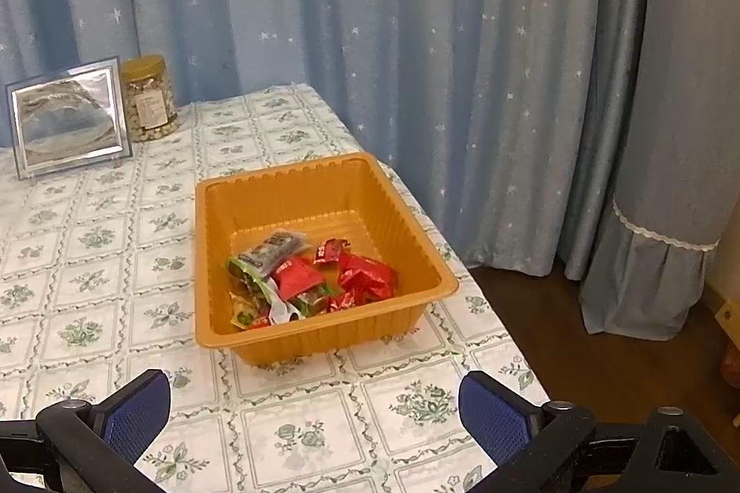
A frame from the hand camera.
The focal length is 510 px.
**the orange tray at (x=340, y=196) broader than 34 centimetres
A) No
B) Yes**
A

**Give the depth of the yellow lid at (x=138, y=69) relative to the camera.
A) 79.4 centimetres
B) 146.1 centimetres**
A

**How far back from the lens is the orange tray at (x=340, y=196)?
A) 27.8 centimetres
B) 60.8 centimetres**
B

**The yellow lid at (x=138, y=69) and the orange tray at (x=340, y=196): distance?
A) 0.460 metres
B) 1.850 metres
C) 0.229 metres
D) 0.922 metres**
A

